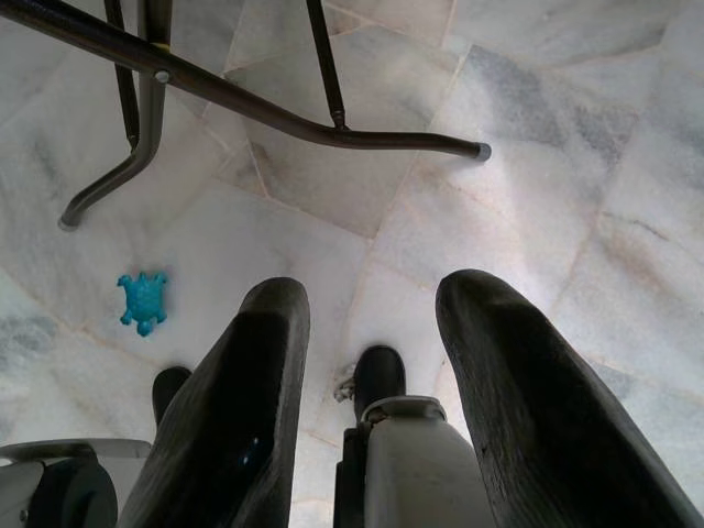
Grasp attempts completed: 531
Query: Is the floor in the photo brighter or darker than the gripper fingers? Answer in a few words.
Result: Brighter than the fingers
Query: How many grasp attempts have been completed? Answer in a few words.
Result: 531 grasp attempts
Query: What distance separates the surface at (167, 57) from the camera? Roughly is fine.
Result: roughly 34 cm
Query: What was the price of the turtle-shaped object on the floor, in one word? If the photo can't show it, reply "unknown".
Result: Unknown
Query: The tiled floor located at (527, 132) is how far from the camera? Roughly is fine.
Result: roughly 66 cm
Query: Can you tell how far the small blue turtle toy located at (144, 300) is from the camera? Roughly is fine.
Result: roughly 65 cm
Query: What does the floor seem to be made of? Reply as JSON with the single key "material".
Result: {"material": "stone"}
